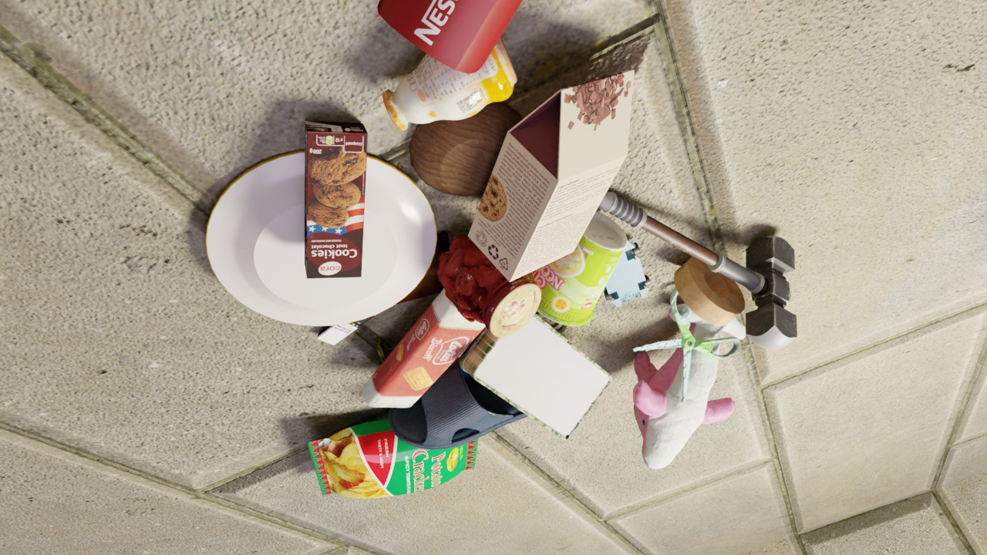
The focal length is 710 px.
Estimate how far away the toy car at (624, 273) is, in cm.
88.3
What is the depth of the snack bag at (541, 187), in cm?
66.5
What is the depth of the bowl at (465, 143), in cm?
67.8
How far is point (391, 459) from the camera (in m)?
1.05
